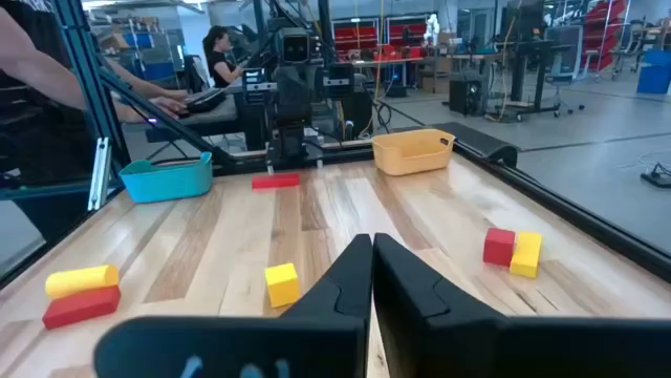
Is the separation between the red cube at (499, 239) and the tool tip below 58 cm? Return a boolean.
True
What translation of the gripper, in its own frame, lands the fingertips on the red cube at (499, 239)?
Right by 16.7 cm, down by 12.7 cm, forward by 23.9 cm
